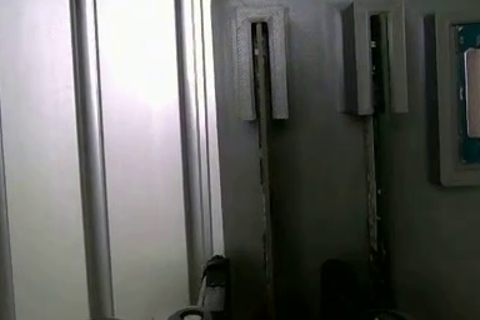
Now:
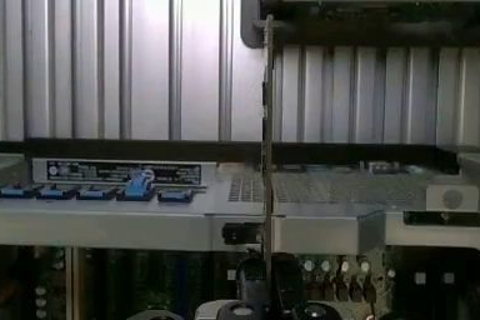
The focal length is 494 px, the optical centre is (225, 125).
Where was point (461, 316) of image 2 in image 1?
out of view
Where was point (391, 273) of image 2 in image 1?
out of view
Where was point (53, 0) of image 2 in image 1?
out of view
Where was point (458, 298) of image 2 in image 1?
out of view
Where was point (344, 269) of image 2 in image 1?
out of view
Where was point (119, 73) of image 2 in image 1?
out of view
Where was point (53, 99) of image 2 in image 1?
out of view
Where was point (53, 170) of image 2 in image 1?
out of view
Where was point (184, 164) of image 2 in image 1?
out of view
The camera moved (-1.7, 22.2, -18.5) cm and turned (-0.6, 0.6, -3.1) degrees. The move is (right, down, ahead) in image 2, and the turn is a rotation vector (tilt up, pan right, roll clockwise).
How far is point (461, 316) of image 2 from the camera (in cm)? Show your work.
Same point in image 1: out of view, so can't triangulate
Depth by eye ≈ 36.5 cm
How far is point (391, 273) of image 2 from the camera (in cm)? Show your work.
Same point in image 1: out of view, so can't triangulate
Depth by eye ≈ 36.4 cm
